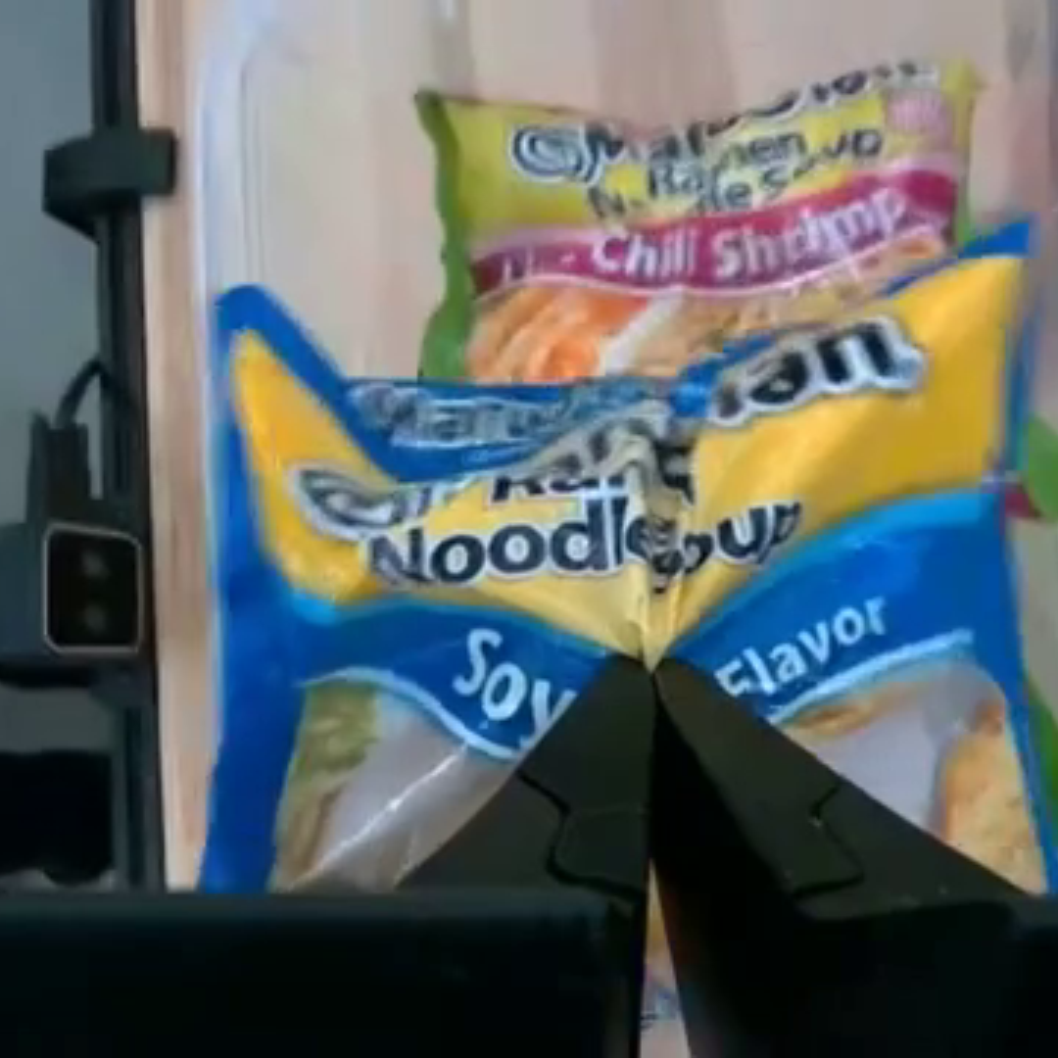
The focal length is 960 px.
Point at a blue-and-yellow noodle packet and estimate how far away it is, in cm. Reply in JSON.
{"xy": [730, 515], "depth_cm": 11.4}
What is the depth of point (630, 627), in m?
0.109
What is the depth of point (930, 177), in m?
0.199
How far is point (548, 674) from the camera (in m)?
0.110
